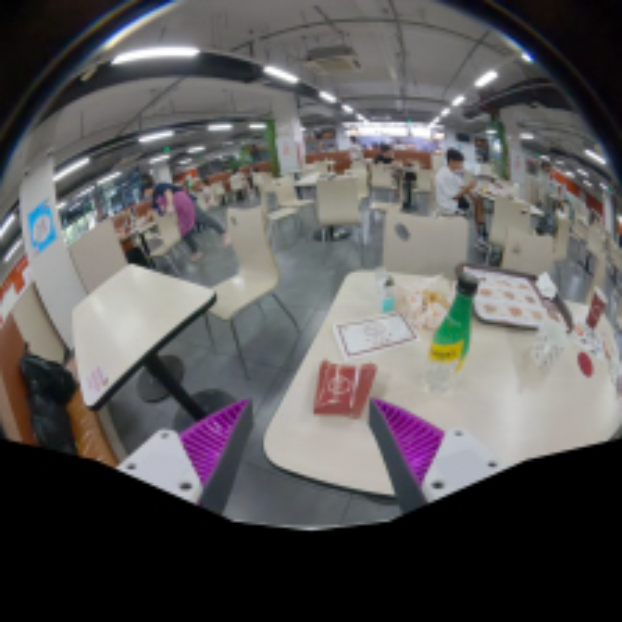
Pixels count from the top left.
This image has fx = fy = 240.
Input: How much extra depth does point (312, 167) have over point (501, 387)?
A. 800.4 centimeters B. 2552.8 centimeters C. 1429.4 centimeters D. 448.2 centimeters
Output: D.
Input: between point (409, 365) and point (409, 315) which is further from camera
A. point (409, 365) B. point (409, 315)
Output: B.
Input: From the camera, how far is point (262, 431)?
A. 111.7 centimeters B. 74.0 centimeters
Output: A.
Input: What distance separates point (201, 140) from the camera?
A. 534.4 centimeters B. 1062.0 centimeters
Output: A.
